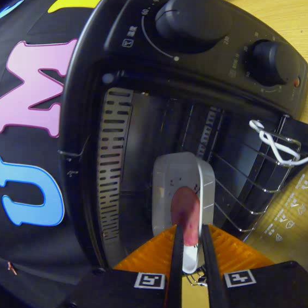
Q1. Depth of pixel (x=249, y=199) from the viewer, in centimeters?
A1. 15.2 centimeters

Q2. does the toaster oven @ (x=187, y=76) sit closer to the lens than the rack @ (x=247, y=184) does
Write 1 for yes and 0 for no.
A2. 1

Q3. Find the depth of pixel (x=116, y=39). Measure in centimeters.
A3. 6.8 centimeters

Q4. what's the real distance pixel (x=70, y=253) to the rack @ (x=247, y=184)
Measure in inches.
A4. 33.9 inches

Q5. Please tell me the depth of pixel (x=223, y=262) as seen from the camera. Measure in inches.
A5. 3.0 inches

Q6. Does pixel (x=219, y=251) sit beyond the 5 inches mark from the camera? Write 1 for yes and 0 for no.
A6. 0

